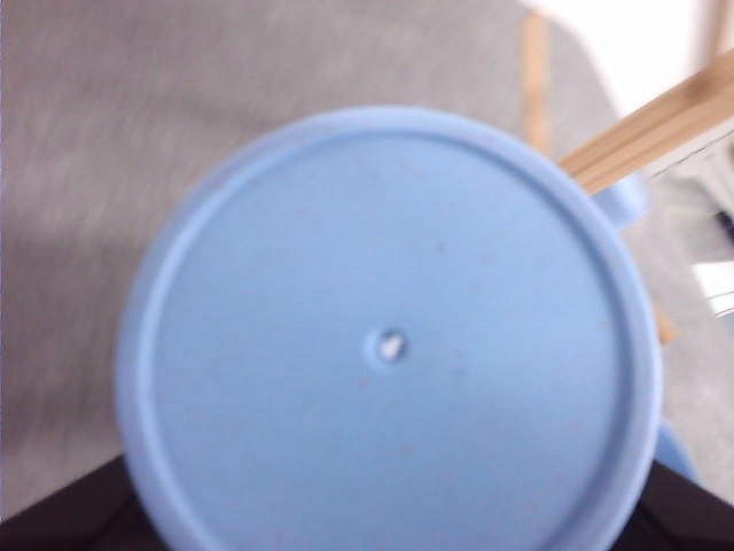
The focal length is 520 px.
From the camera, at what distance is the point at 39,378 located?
0.748 feet

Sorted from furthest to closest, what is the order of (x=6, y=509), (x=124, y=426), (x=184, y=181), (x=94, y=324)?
(x=184, y=181)
(x=94, y=324)
(x=6, y=509)
(x=124, y=426)

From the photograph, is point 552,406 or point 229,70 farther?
point 229,70

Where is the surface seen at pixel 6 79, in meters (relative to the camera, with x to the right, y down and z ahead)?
(-0.199, -0.103, 0.275)

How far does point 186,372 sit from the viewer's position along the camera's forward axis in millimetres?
67

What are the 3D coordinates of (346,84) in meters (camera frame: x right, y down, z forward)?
(-0.032, -0.173, 0.473)

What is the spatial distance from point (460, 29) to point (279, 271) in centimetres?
69.6

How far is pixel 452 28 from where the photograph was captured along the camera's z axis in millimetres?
665

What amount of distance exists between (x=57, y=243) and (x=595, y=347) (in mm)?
266

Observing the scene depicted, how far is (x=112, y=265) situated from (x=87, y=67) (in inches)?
5.12

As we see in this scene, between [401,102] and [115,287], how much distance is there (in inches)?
13.70

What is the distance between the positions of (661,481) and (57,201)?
287 millimetres

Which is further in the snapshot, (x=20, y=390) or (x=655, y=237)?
(x=655, y=237)

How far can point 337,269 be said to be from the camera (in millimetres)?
71

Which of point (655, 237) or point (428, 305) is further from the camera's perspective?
point (655, 237)

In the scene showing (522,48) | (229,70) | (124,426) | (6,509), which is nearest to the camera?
(124,426)

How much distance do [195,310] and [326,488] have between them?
0.028 metres

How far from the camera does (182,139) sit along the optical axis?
13.09 inches

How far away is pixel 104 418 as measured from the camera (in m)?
0.237

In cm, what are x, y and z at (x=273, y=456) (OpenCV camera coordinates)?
(-1.4, 2.3, 6.6)

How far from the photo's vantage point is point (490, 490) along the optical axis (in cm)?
6.6

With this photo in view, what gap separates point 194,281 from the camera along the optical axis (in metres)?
0.069

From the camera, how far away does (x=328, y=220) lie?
0.071 metres
